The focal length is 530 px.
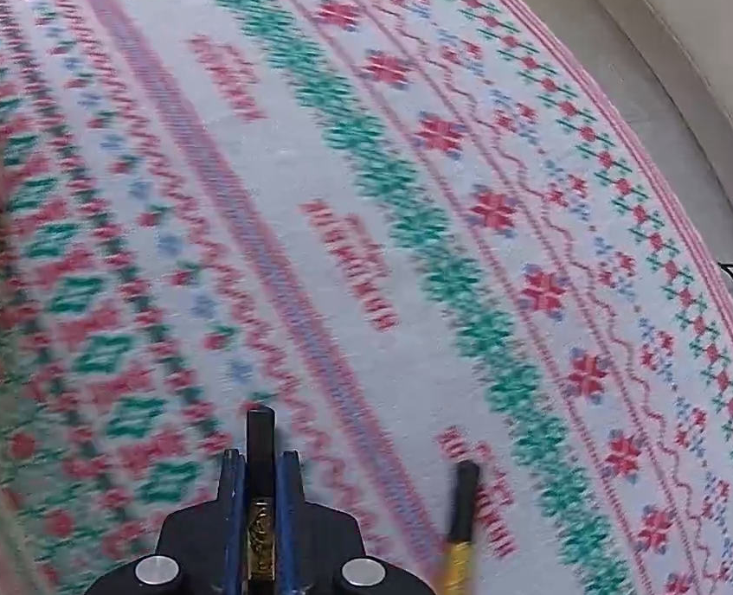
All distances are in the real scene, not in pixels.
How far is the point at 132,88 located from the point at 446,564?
16.4cm

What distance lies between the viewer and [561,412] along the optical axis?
0.147 m

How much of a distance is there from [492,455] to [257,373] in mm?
67

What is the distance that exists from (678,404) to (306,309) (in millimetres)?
129

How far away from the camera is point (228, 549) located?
0.081 m

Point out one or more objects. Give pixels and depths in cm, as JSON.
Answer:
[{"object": "patterned cloth", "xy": [437, 137], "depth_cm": 16.3}]

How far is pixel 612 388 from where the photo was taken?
0.502 feet

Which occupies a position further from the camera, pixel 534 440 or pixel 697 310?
pixel 697 310

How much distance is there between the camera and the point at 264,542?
0.106 meters

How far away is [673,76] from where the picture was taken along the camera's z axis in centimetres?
58.4

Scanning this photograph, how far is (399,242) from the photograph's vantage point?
149mm

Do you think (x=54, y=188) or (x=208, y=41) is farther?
(x=208, y=41)

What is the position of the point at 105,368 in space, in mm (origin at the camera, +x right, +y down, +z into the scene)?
(-64, 17, 120)

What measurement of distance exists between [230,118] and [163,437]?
0.304 feet

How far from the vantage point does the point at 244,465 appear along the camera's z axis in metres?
0.111

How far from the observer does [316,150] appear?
152 millimetres

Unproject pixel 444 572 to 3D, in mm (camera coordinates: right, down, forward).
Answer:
(23, 70, 124)

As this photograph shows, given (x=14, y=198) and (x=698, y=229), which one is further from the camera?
(x=698, y=229)
